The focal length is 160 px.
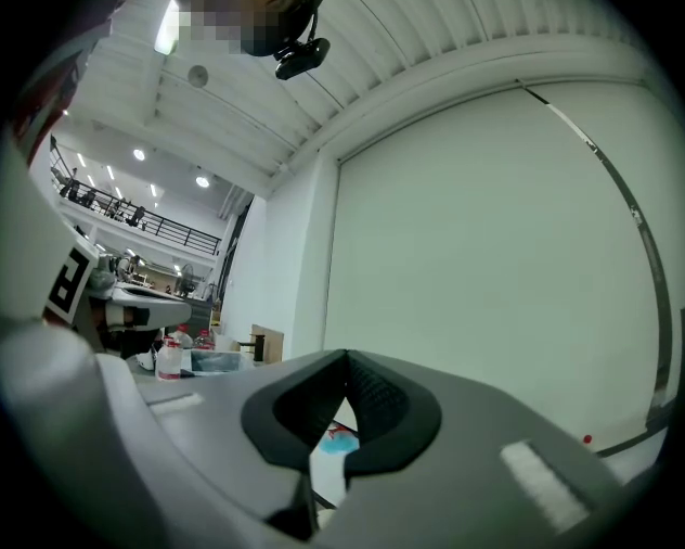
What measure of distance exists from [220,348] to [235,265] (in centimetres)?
146.3

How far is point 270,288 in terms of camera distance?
1209mm

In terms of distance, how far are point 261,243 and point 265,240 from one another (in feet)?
0.304

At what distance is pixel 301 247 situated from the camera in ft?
3.356

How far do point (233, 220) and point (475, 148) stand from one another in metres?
7.137

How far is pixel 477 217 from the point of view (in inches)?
21.87

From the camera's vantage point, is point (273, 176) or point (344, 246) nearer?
point (344, 246)

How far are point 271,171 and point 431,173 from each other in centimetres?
202.6

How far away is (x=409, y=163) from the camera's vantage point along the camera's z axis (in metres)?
0.866

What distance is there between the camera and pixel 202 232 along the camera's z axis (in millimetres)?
4906

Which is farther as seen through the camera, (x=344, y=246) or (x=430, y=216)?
(x=344, y=246)

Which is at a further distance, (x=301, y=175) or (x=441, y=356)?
(x=301, y=175)

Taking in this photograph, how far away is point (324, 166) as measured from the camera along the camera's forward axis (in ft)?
4.139

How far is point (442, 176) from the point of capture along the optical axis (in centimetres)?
70.1

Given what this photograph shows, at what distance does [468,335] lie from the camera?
1.607 feet

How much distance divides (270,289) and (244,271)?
998 millimetres

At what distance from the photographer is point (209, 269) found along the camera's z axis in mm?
5442

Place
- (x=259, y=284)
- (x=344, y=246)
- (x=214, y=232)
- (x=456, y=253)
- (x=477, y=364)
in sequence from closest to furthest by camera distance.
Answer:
1. (x=477, y=364)
2. (x=456, y=253)
3. (x=344, y=246)
4. (x=259, y=284)
5. (x=214, y=232)

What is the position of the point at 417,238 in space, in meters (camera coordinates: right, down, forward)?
(0.359, -0.173, 0.728)

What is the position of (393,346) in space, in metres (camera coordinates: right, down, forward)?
(0.225, 0.319, 0.672)

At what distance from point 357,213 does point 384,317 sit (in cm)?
69.8

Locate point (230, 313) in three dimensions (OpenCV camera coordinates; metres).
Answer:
(-1.548, 0.535, 1.994)

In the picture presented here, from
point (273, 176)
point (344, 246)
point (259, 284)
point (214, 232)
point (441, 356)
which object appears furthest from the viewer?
point (214, 232)
